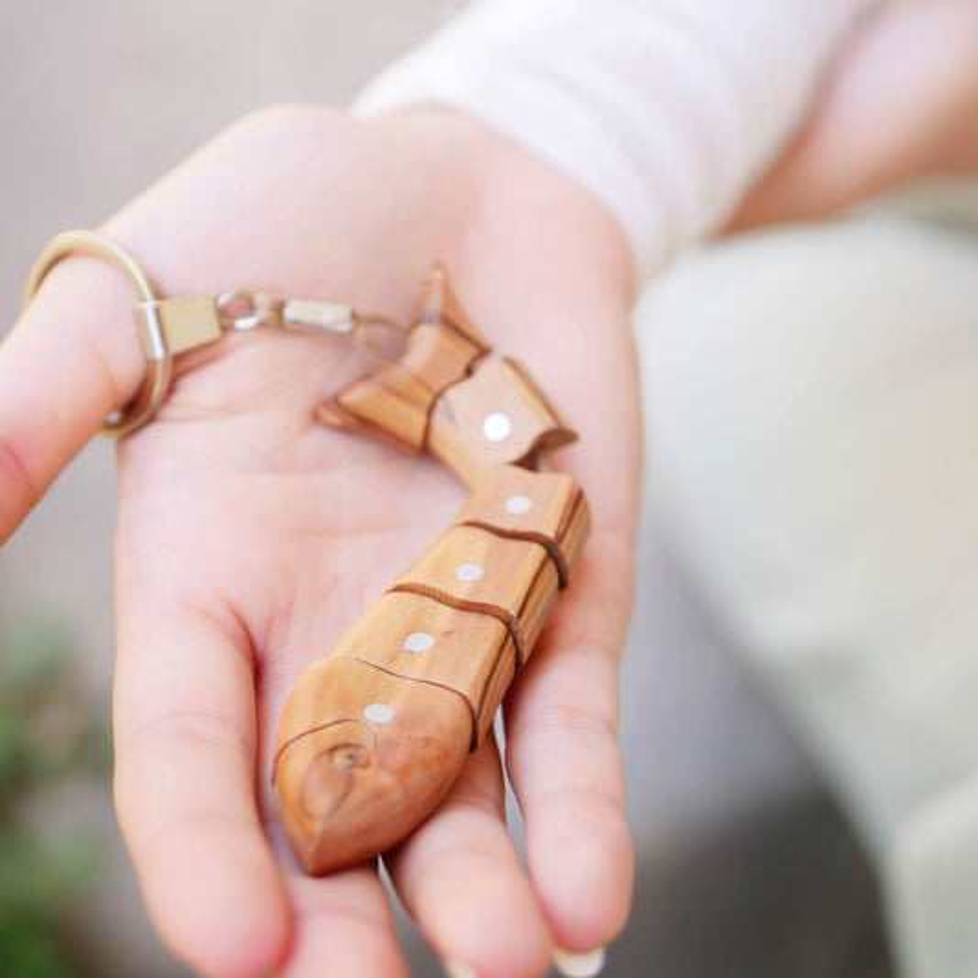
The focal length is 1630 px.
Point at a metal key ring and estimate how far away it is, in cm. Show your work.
Location: (147, 296)
Opposite edges: (72, 232), (151, 417)
Size in pixels = sqrt((151 - 72)^2 + (417 - 232)^2) = 201 px
Actual size ≈ 3.1 cm
Depth = focal length * actual size / size in pixels = 1630 * 3.1 / 201 = 25.1 cm
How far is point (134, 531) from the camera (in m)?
0.244
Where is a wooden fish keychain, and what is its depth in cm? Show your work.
Location: (444, 600)
Opposite edges: (351, 309), (433, 810)
Size in pixels = sqrt((433 - 351)^2 + (810 - 309)^2) = 508 px
Actual size ≈ 7.2 cm
Depth = focal length * actual size / size in pixels = 1630 * 7.2 / 508 = 23.1 cm
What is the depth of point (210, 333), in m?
0.261
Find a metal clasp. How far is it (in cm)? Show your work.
Location: (300, 316)
Opposite edges: (217, 303), (406, 329)
Size in pixels = sqrt((406 - 217)^2 + (329 - 303)^2) = 191 px
Actual size ≈ 3.2 cm
Depth = focal length * actual size / size in pixels = 1630 * 3.2 / 191 = 27.3 cm
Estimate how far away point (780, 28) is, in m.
0.351
